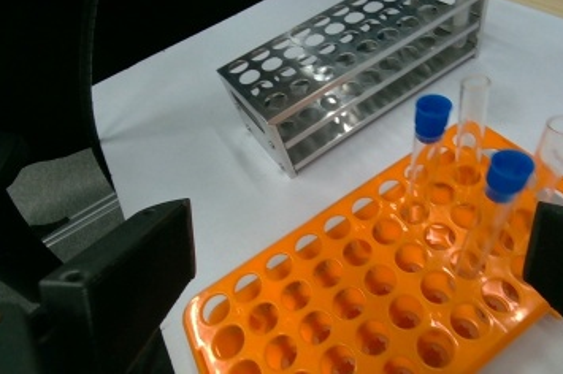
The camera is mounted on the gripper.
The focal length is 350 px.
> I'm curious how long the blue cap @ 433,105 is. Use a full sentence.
Judging from the image, the blue cap @ 433,105 is about 2.1cm long.
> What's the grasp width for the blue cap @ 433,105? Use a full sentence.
Edge to edge, the blue cap @ 433,105 spans 1.4cm.
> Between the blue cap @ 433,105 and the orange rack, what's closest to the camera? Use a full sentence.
In the depth comparison of the blue cap @ 433,105 and the orange rack, the closer one is the blue cap.
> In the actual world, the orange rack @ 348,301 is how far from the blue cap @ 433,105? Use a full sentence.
A string stretched from the orange rack @ 348,301 to the blue cap @ 433,105 would measure 11.8cm.
